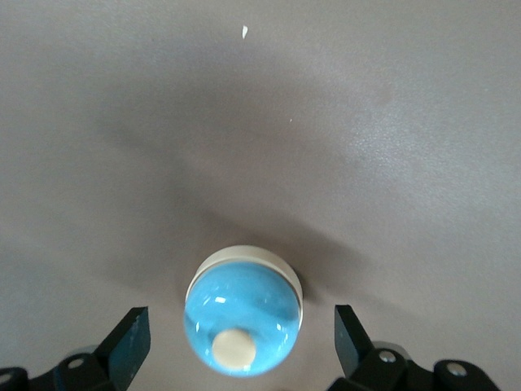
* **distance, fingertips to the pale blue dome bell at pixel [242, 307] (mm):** 24
